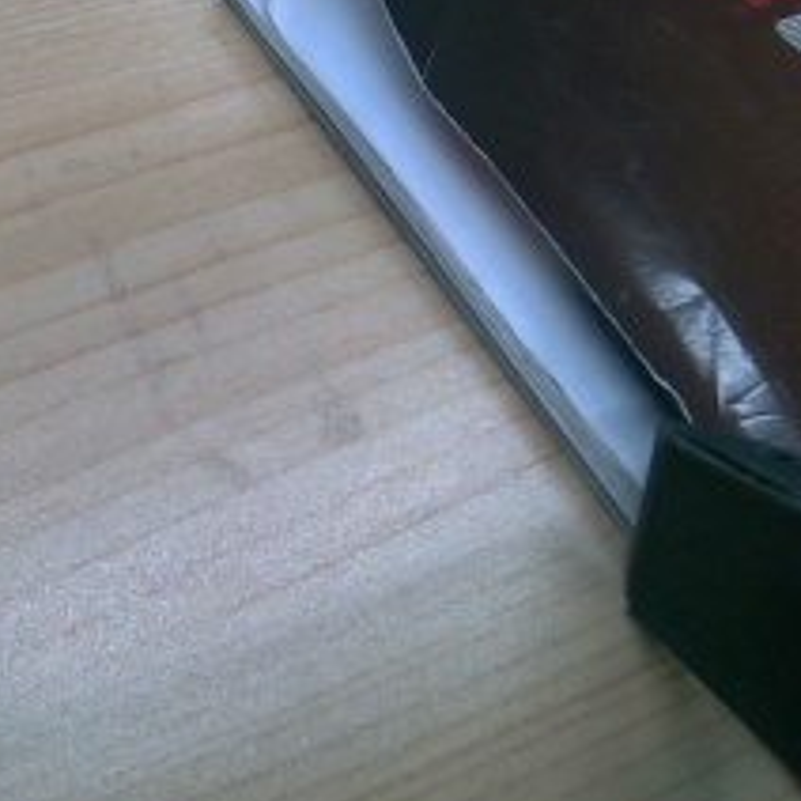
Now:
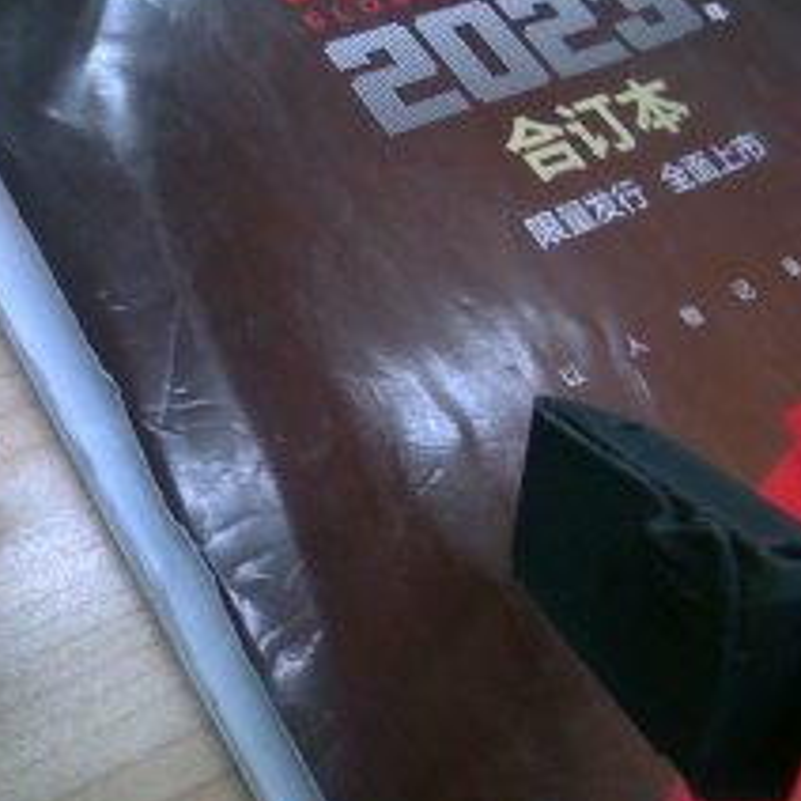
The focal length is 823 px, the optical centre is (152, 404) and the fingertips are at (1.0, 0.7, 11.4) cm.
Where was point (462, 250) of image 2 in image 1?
out of view
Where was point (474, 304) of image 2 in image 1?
out of view
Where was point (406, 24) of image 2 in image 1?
out of view
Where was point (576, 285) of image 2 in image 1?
out of view
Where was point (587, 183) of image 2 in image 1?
out of view
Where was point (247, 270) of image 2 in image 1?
[764, 269]
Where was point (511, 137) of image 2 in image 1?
out of view
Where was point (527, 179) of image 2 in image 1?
out of view
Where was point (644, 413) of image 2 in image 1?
out of view
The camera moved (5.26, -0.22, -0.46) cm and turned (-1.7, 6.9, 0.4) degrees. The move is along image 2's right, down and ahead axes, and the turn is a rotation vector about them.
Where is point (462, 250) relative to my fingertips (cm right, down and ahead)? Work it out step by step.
Same point in image 1: out of view, so can't triangulate
Estimated depth ≈ 12.8 cm
Right of the camera = (x − centre x) × depth ÷ focal length = (462 − 152) × 12.8 ÷ 823 = 4.8 cm
Down from the camera = (y − centre y) × depth ÷ focal length = (250 − 404) × 12.8 ÷ 823 = -2.4 cm
Offset = (right, down, depth) − fingertips = (4.8, -2.4, 12.8) − (1.0, 0.7, 11.4) = (3.8, -3.1, 1.4) cm
Would the fingertips close on that exact spot? no
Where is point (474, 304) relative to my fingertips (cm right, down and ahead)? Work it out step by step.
Same point in image 1: out of view, so can't triangulate
Estimated depth ≈ 12.4 cm
Right of the camera = (x − centre x) × depth ÷ focal length = (474 − 152) × 12.4 ÷ 823 = 4.9 cm
Down from the camera = (y − centre y) × depth ÷ focal length = (304 − 404) × 12.4 ÷ 823 = -1.5 cm
Offset = (right, down, depth) − fingertips = (4.9, -1.5, 12.4) − (1.0, 0.7, 11.4) = (3.9, -2.2, 1.0) cm
Would the fingertips close on that exact spot? no
